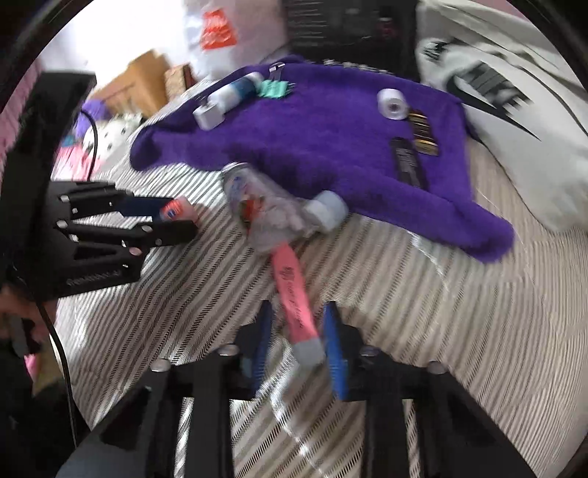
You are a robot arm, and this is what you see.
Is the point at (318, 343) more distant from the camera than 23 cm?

no

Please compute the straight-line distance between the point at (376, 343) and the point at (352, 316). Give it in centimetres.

2.2 cm

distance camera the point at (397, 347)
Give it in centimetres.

11.4 cm

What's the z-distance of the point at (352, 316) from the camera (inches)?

5.0 in

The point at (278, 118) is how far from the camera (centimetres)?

22.7 cm

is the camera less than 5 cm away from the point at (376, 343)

no

